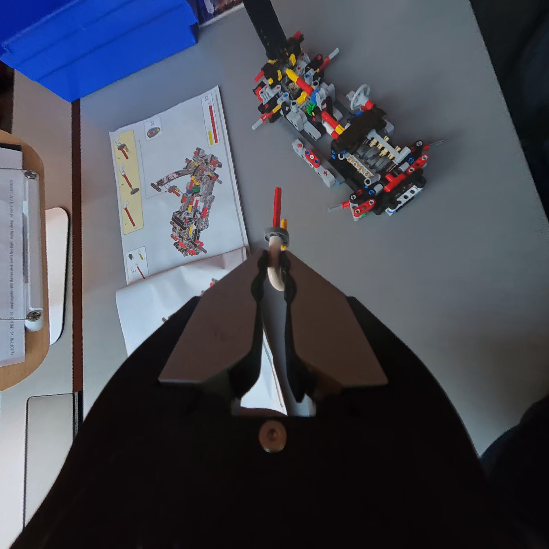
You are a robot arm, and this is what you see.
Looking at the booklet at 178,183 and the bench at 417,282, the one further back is the booklet.
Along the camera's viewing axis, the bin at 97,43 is 336 millimetres out.
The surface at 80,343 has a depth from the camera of 349 millimetres.
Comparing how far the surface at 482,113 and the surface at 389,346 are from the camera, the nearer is the surface at 389,346.
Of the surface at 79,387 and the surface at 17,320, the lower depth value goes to the surface at 17,320.
